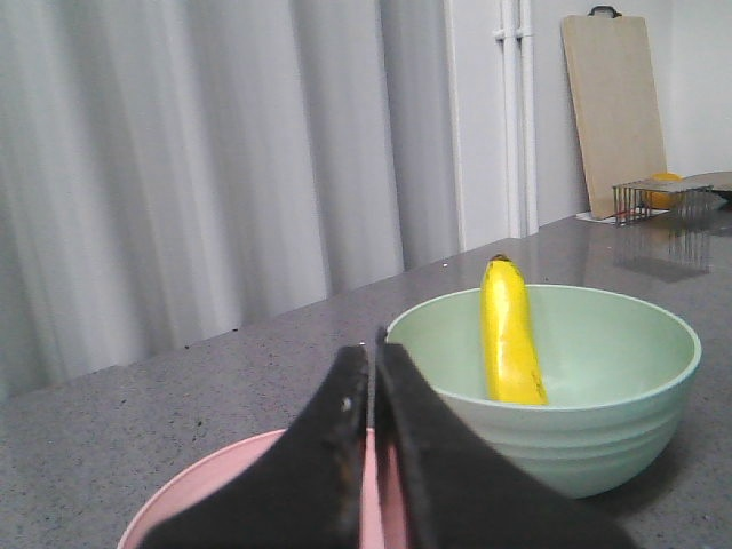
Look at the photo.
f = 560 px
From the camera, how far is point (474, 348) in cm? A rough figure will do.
46
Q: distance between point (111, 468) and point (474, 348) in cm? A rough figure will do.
31
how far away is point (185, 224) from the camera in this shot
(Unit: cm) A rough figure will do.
69
